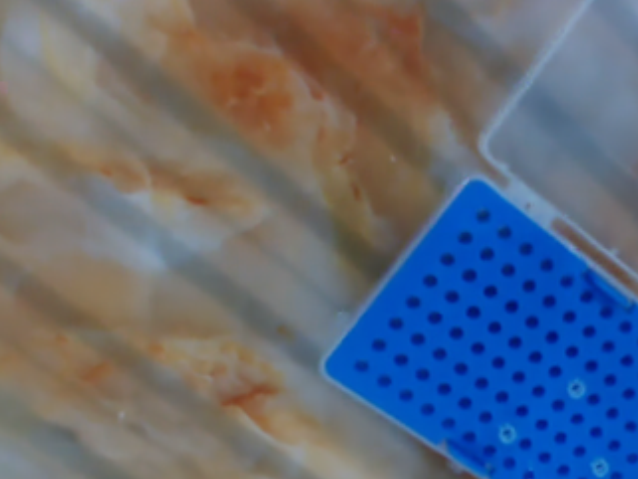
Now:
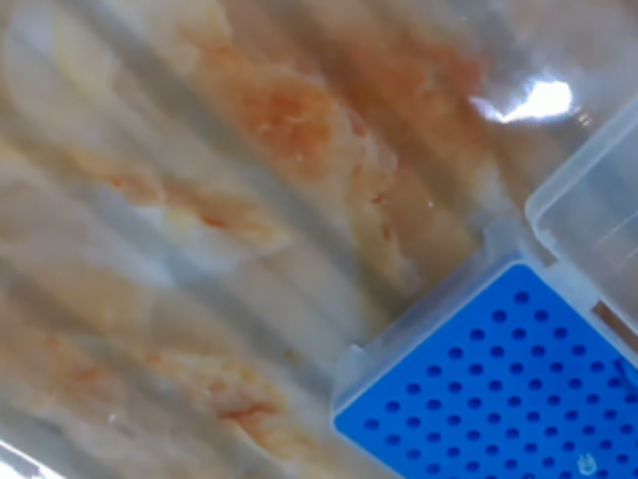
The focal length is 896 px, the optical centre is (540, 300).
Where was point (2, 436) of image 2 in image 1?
[19, 446]
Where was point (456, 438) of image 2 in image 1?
[444, 373]
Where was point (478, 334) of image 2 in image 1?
[448, 259]
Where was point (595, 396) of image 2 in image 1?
[571, 313]
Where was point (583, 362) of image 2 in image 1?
[553, 278]
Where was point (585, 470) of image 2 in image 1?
[574, 391]
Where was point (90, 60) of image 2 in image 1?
[73, 57]
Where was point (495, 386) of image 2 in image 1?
[474, 313]
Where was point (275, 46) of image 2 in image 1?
[232, 24]
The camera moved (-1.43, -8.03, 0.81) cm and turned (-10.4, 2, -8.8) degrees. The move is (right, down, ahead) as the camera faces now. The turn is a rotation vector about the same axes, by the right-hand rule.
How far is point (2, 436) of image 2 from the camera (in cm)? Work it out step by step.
Match in image 1: (19, 446)
Lens distortion: small
Without the rotation = (19, 446) rotated by (10.4, -2, 8.8) degrees = (-25, 199)
Shift in y = 199 - 436 = -237 px
Pixels from centre = 199 - 300 = -101 px
Depth = (focal length * move down - pixels from centre * move ahead) / shift = (896 * (-8.03) - (-101) * 0.81) / (-237) = (-7194.88 - (-81.81)) / (-237) = -7113.07 / (-237) = 30.0 cm
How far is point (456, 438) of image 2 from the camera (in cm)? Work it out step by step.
Match in image 1: (444, 373)
Lens distortion: small
Without the rotation = (444, 373) rotated by (10.4, -2, 8.8) degrees = (414, 192)
Shift in y = 192 - 438 = -246 px
Pixels from centre = 192 - 300 = -108 px
Depth = (focal length * move down - pixels from centre * move ahead) / shift = (896 * (-8.03) - (-108) * 0.81) / (-246) = (-7194.88 - (-87.48)) / (-246) = -7107.4 / (-246) = 28.9 cm
